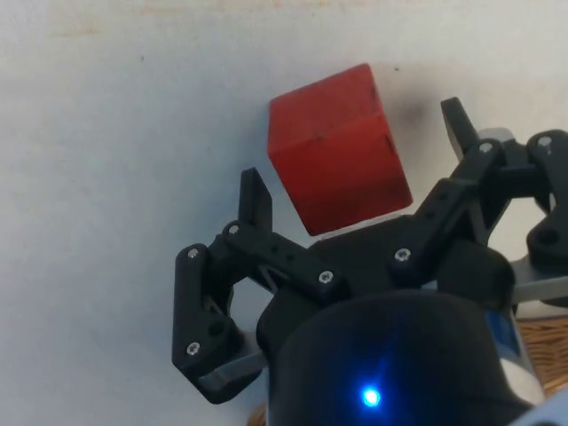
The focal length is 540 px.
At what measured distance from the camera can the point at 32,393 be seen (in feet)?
1.325

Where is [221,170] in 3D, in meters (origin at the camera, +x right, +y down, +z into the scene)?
(-0.033, -0.027, 0.280)

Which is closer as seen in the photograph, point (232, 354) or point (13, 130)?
point (232, 354)

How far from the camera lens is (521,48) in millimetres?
239

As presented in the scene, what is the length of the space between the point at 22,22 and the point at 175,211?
0.115 meters

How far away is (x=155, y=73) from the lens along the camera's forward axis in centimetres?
24.8

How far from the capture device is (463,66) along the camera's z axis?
0.244m

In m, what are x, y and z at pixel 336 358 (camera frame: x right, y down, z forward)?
(0.011, 0.029, 0.114)

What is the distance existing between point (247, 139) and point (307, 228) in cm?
6.1

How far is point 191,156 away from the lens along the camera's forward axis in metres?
0.275

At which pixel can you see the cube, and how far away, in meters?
(339, 148), 0.212 meters

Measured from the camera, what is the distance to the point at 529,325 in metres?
0.340

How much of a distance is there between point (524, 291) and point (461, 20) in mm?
137

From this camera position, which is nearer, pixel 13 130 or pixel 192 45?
pixel 192 45

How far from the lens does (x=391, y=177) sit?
0.718ft

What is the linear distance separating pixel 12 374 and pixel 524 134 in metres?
0.368

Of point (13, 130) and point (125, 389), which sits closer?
point (13, 130)

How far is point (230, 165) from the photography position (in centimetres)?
27.8
